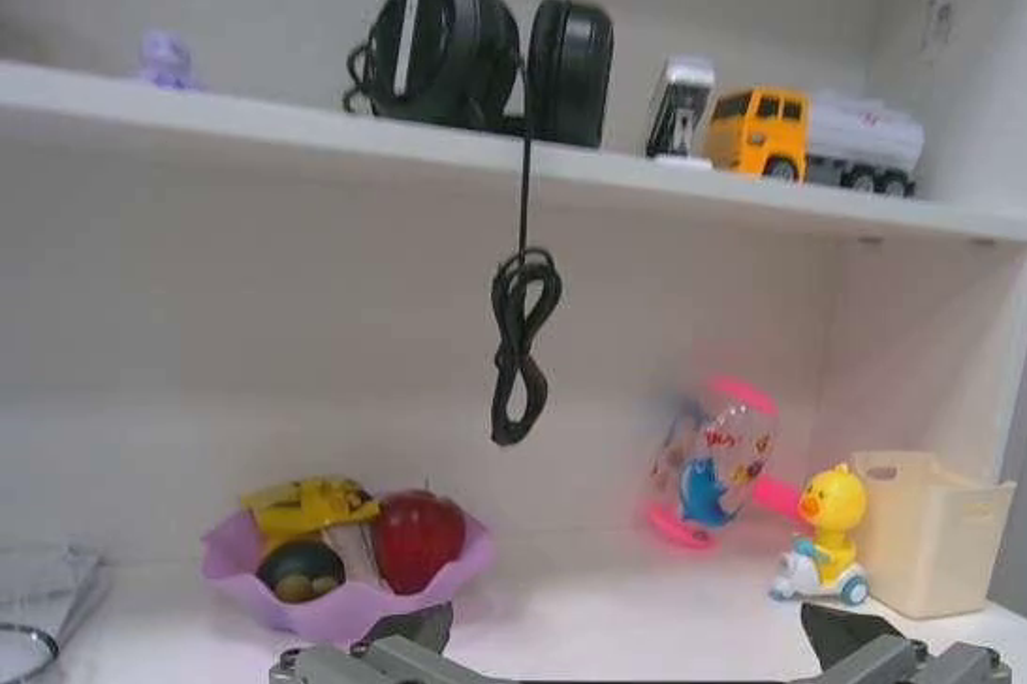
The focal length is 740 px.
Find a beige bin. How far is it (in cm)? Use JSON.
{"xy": [930, 536], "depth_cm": 61.6}
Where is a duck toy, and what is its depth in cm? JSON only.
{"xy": [821, 566], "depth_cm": 64.5}
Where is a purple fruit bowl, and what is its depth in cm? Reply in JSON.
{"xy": [352, 607], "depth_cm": 49.5}
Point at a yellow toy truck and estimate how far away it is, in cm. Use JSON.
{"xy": [787, 134], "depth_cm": 61.3}
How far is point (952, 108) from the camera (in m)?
0.688
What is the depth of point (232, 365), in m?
0.621
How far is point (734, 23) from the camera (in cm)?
71.2
